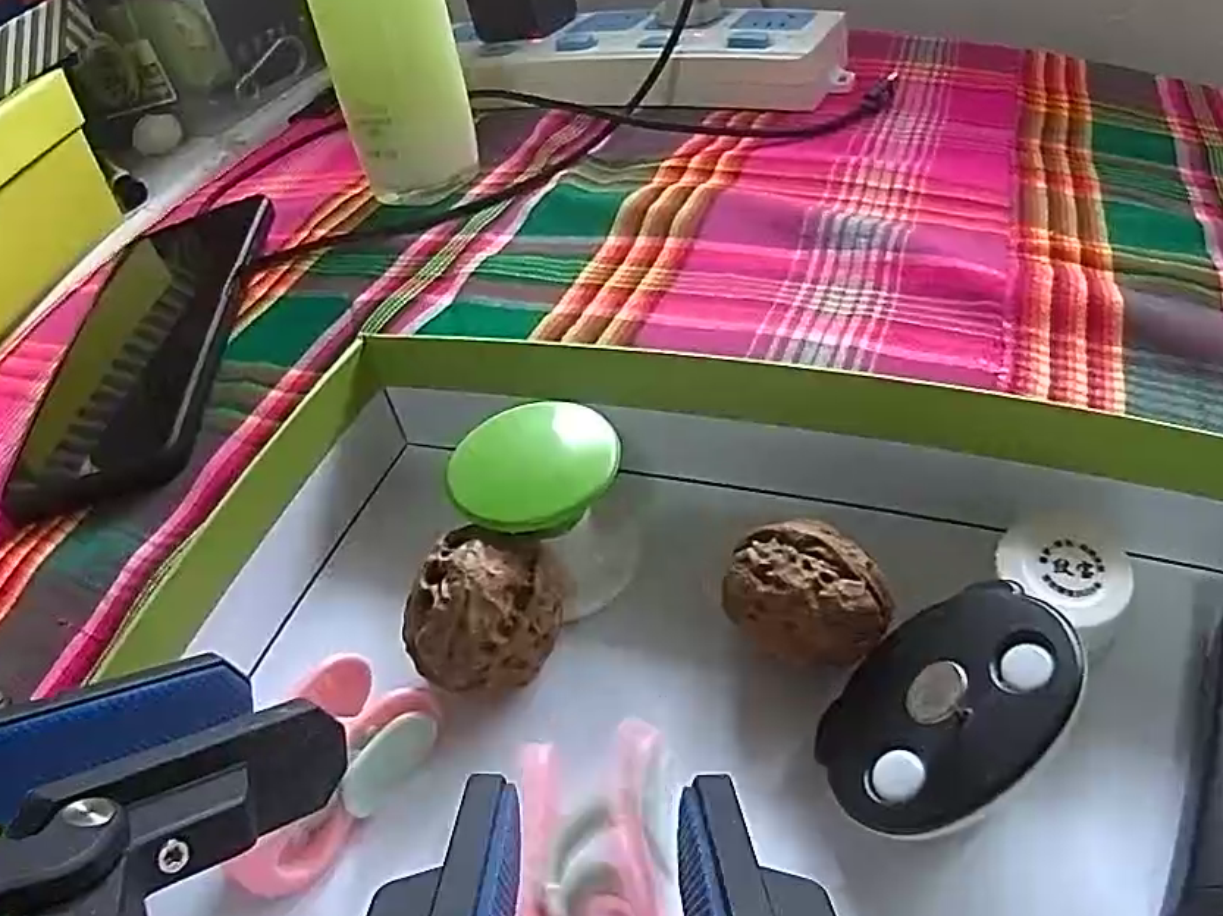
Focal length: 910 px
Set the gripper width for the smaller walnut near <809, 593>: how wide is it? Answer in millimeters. About 30 mm, judging by the image.
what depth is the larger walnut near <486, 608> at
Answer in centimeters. I'd estimate 15.4 cm.
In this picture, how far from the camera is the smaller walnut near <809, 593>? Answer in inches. It's roughly 5.7 in from the lens.
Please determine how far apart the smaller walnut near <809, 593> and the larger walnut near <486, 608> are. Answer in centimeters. Roughly 5.4 cm in a straight line.
